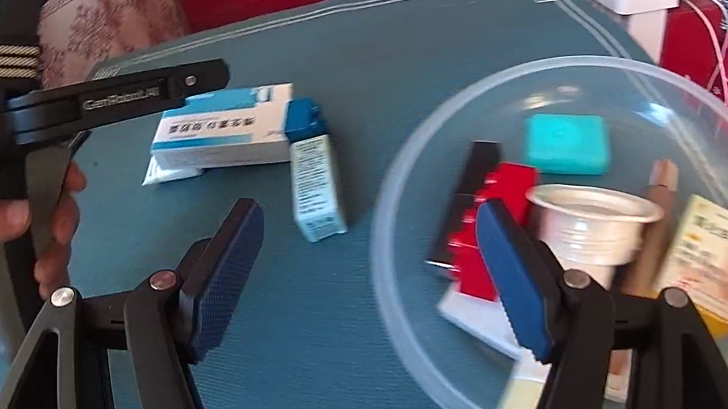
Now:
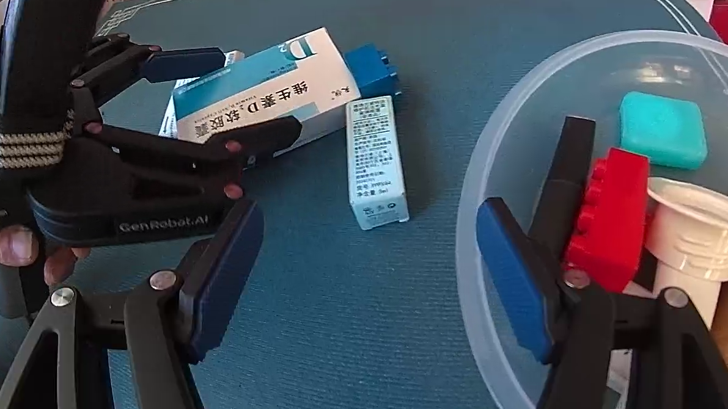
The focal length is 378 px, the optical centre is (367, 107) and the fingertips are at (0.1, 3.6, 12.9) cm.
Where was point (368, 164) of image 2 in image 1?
[309, 189]
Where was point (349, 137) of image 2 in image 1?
[293, 168]
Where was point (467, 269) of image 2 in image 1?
[382, 272]
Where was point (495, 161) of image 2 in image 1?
[407, 182]
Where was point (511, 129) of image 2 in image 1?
[423, 155]
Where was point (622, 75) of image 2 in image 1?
[531, 99]
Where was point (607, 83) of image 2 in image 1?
[517, 108]
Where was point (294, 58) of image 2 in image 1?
[257, 100]
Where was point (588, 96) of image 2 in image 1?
[499, 120]
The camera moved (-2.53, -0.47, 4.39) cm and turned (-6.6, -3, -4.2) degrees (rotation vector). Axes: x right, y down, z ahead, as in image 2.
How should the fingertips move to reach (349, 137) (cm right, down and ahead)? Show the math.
Match in image 1: (293, 168)
Lens distortion: small
Corrected for the turn = (293, 168) rotated by (6.6, 3, 4.2) degrees = (311, 119)
Disparity in x = 311 - 349 = -38 px
Pixels from centre = 311 - 367 = -56 px
Depth = (focal length * move right - pixels from centre * move ahead) / disparity = (378 * (-2.53) - (-56) * 4.39) / (-38) = (-956.34 - (-245.84)) / (-38) = -710.5 / (-38) = 18.7 cm
Right of the camera = (x - centre x) * depth / focal length = (349 - 367) * 18.7 / 378 = -0.9 cm
Down from the camera = (y - centre y) * depth / focal length = (137 - 107) * 18.7 / 378 = 1.5 cm
Offset = (right, down, depth) - fingertips = (-0.9, 1.5, 18.7) - (0.1, 3.6, 12.9) = (-1.0, -2.1, 5.8) cm
If I closed now, would that point be between the fingertips? no
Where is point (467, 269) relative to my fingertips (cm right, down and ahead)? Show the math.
Match in image 1: (382, 272)
Lens distortion: too large to triangulate
Depth by eye ≈ 11.9 cm
Right of the camera ≈ 3.5 cm
Down from the camera ≈ 5.6 cm
Offset = (right, down, depth) - fingertips = (3.5, 5.6, 11.9) - (0.1, 3.6, 12.9) = (3.4, 2.0, -1.0) cm
If I closed now, would that point be between the fingertips? maybe
